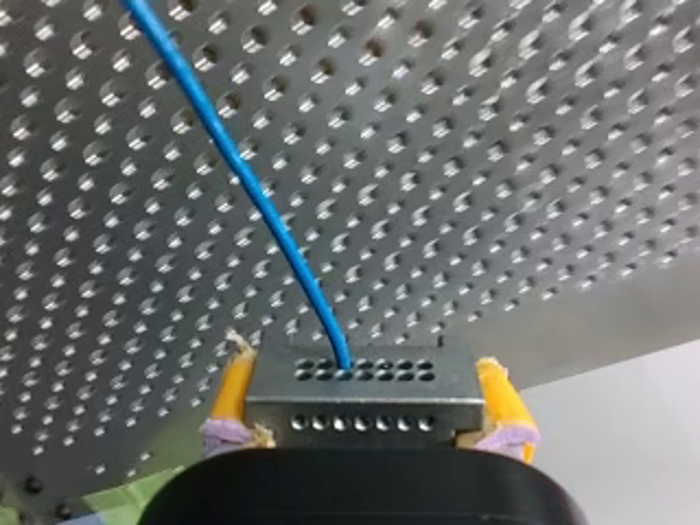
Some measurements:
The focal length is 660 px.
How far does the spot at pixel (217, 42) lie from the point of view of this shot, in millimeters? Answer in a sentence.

Seen from the camera, the spot at pixel (217, 42) lies at a depth of 243 mm.

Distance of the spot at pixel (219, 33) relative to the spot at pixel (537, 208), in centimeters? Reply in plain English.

Straight-line distance, the spot at pixel (537, 208) to the spot at pixel (219, 33): 15.2 cm.

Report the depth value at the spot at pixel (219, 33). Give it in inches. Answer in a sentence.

Seen from the camera, the spot at pixel (219, 33) lies at a depth of 9.5 in.

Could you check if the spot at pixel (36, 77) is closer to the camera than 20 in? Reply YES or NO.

YES

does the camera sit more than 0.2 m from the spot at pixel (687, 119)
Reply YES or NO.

YES

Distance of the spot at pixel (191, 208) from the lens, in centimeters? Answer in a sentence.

The distance from the camera to the spot at pixel (191, 208) is 29.0 cm.

